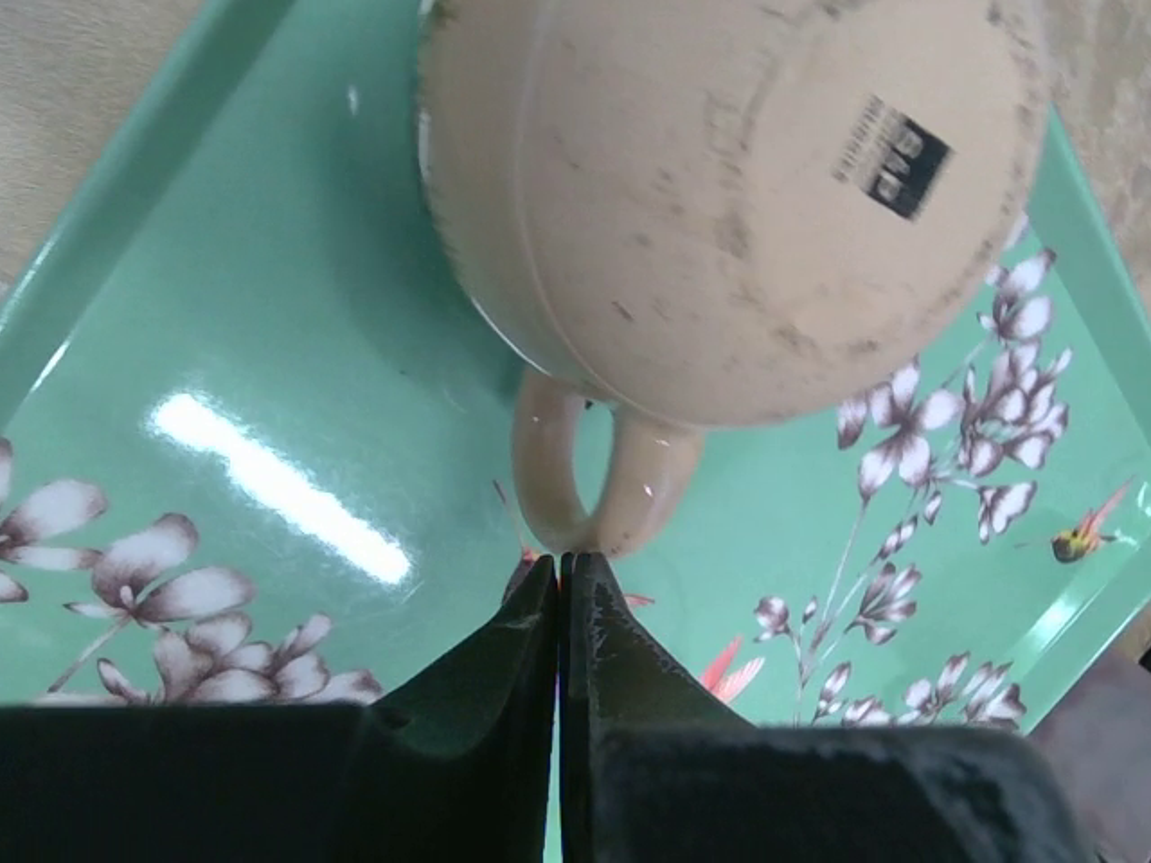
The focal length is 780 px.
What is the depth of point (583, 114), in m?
0.09
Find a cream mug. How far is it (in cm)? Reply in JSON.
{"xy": [729, 171], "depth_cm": 9.2}
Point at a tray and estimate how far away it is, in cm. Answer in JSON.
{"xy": [187, 516], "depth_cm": 17.2}
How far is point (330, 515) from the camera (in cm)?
18.7
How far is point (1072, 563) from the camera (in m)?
0.36
